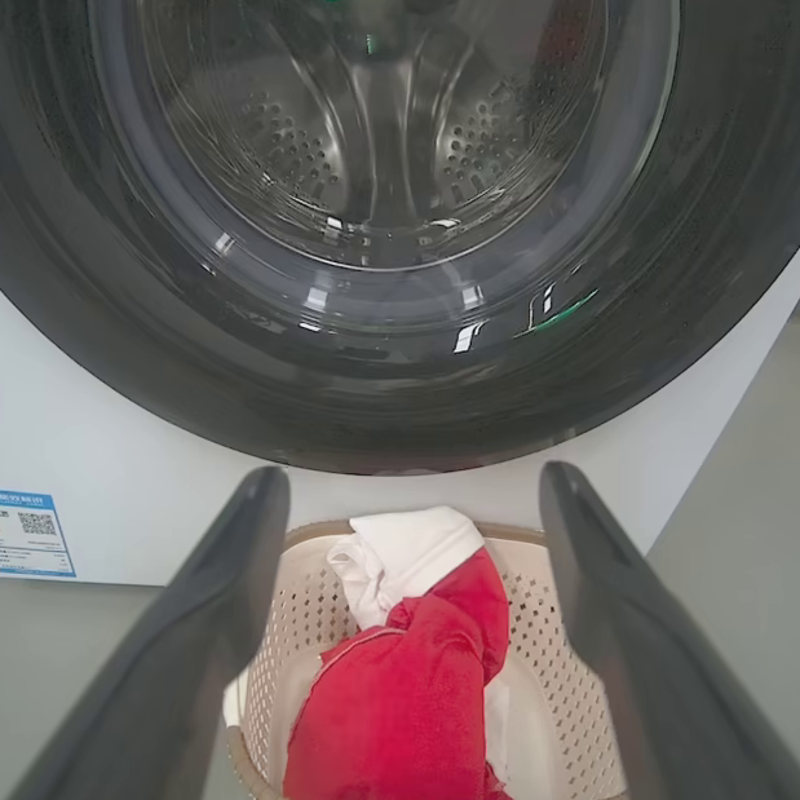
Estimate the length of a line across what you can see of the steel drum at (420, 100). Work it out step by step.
Physical size ≈ 25.3 cm
Opposite edges: (160, 100), (595, 100)
Size in the image = 595 − 160 = 435 px
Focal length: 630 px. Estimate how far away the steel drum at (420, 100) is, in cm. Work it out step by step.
Distance from the camera = focal length × physical size / size in the image = 630 × 25.3 / 435 = 36.6 cm
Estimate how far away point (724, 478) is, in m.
0.863
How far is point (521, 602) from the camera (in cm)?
55.9
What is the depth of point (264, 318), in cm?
40.3
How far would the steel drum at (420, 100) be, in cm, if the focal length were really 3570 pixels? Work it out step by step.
Distance from the camera = focal length × physical size / size in the image = 3570 × 25.3 / 435 = 207.6 cm
